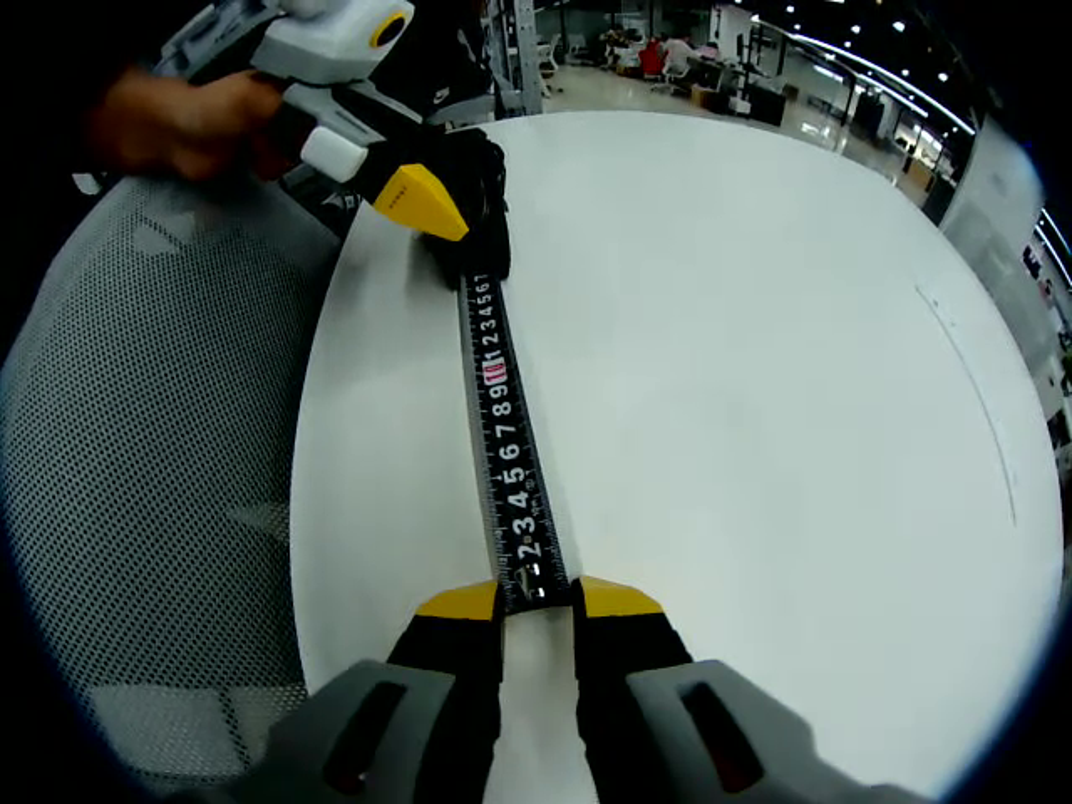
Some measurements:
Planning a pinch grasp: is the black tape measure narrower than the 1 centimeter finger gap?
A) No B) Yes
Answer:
A
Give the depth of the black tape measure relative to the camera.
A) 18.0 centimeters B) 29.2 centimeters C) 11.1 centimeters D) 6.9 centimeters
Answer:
C
